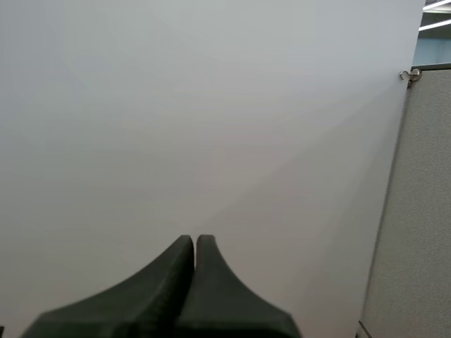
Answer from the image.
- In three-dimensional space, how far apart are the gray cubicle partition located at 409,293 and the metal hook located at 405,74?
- Around 412 mm.
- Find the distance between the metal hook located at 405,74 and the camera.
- The camera is 477 mm from the metal hook located at 405,74.
